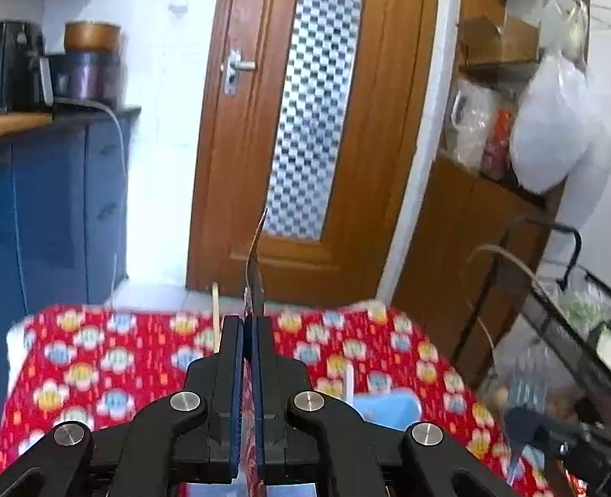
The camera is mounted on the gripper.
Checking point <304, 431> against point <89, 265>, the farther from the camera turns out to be point <89, 265>.
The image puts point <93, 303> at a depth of 1.27 m.
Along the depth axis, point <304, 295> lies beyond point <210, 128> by 0.32 m.
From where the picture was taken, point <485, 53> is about 1.04 m away.
